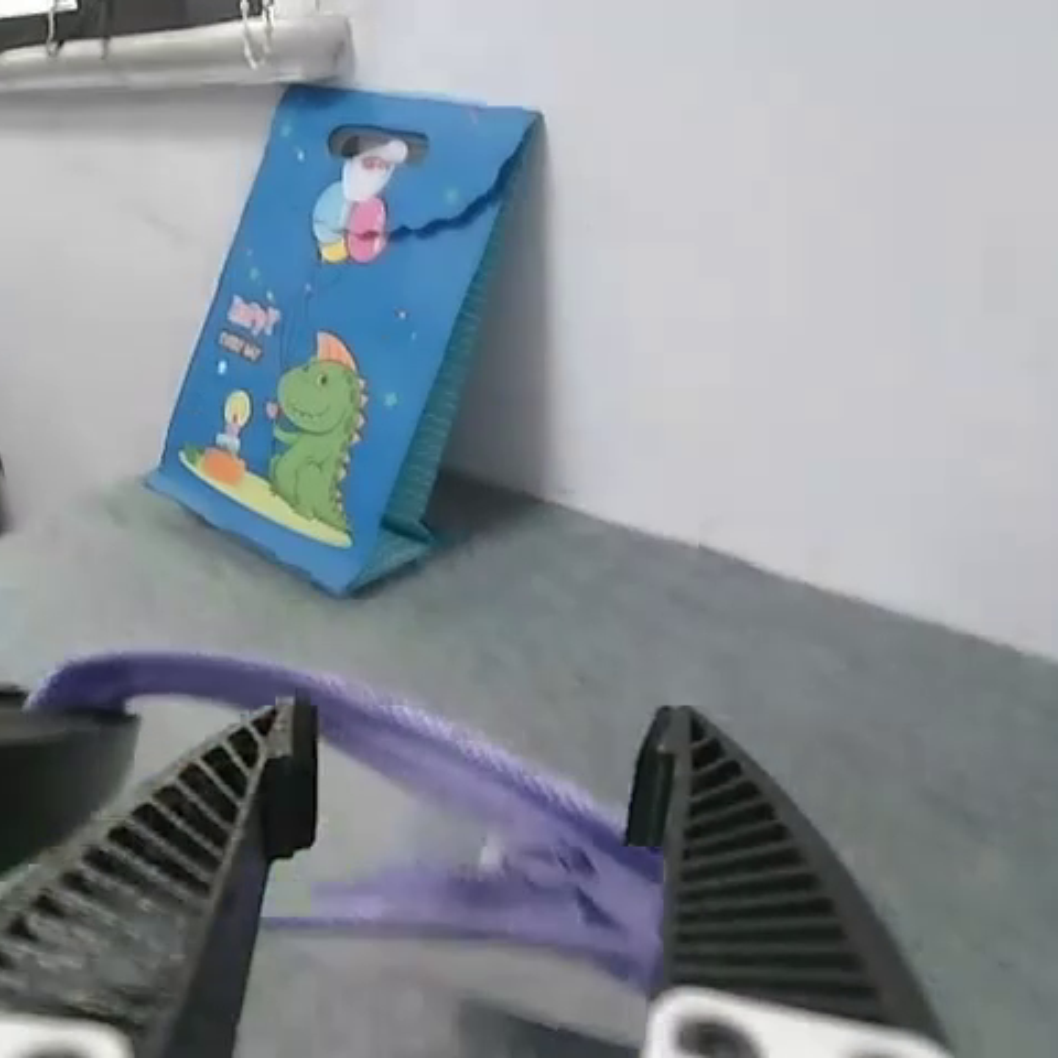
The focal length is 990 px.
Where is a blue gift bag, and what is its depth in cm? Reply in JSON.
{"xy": [340, 331], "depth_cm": 56.4}
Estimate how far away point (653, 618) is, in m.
0.485
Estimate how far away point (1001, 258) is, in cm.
38.7
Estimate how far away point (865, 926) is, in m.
0.085
